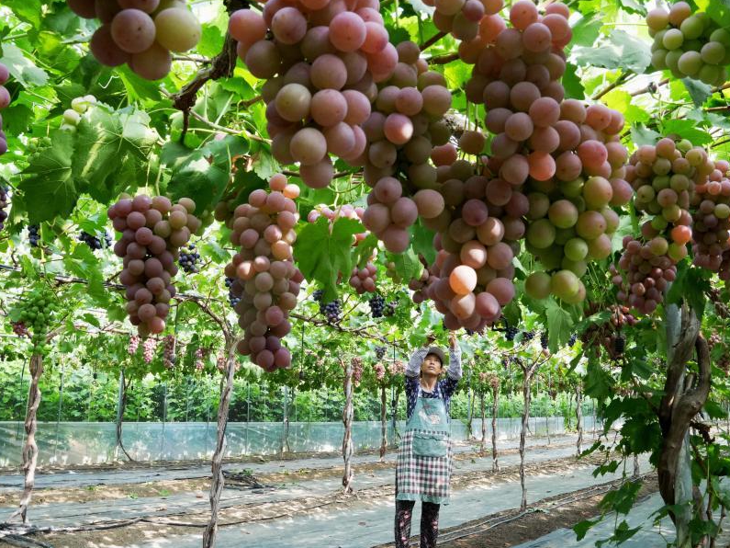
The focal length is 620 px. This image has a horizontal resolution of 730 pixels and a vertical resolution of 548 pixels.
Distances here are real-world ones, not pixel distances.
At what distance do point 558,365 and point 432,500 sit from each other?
1434 cm

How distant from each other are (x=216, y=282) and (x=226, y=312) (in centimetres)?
188

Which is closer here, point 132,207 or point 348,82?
point 348,82

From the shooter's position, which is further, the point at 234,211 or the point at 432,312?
the point at 432,312

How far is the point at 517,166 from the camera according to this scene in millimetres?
960

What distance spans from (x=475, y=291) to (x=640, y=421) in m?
3.03

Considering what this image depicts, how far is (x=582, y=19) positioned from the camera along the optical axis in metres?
1.73

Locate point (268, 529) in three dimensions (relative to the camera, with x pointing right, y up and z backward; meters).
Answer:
(-1.59, -4.22, -10.58)

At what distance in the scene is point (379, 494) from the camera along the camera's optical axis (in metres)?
13.8

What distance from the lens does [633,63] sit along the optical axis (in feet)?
5.49

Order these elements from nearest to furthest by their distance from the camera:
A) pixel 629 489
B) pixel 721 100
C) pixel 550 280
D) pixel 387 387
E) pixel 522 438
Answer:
pixel 550 280 → pixel 721 100 → pixel 629 489 → pixel 522 438 → pixel 387 387

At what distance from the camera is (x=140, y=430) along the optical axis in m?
21.6

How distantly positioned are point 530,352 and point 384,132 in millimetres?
15721

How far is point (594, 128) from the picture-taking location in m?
1.08

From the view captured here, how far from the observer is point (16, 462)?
20.0 metres

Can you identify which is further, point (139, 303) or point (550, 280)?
point (139, 303)

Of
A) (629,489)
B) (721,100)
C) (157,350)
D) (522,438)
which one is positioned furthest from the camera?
(157,350)

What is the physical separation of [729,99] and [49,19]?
2.85m

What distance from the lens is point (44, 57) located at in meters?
2.60

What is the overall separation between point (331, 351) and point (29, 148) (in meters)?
11.5

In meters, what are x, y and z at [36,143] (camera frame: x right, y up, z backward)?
(-1.68, 0.67, -3.28)

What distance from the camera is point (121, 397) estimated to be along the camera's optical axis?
1995 cm

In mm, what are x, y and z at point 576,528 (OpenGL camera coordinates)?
(1277, -1532, -3733)
